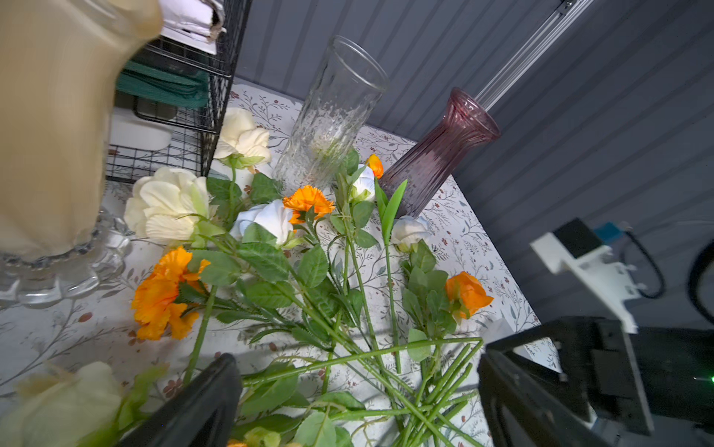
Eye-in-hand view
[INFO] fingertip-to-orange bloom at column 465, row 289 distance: 35 cm
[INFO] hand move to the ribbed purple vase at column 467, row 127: 15 cm right, 4 cm up, 30 cm forward
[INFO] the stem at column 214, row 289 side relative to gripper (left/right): Left
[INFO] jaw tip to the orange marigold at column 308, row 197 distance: 26 cm
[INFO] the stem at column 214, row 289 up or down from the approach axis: Down
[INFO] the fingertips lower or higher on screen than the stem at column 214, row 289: Lower
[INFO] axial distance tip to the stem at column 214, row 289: 12 cm
